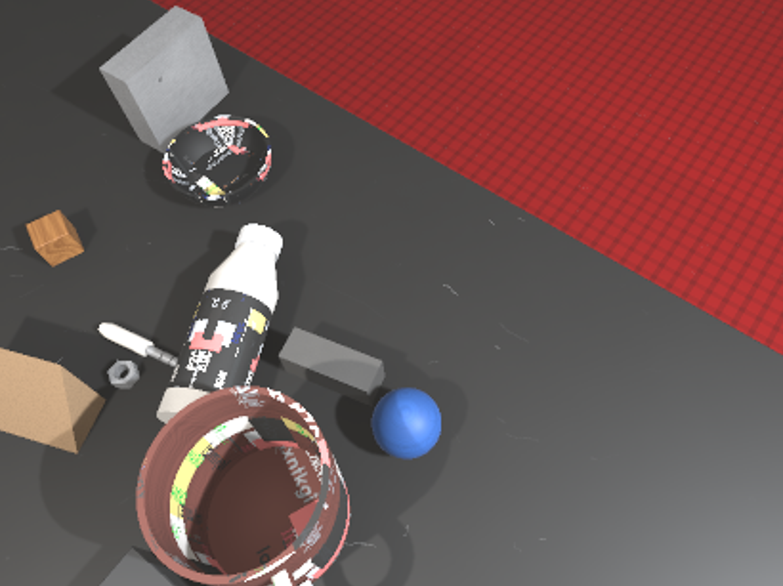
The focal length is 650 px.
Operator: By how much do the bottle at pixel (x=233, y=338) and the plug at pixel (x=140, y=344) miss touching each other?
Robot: about 9 mm
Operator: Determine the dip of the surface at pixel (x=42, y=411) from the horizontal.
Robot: about 59°
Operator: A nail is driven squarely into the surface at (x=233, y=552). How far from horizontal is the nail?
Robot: about 90°
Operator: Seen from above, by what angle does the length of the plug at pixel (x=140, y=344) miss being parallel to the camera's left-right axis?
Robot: about 26°
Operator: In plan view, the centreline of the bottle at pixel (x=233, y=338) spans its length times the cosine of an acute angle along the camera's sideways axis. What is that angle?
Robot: about 79°
